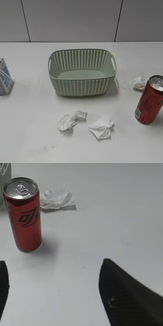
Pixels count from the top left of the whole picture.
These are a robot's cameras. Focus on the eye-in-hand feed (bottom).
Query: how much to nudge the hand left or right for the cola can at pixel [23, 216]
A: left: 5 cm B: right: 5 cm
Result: A: left: 5 cm
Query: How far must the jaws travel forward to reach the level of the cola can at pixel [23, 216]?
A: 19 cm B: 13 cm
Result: A: 19 cm
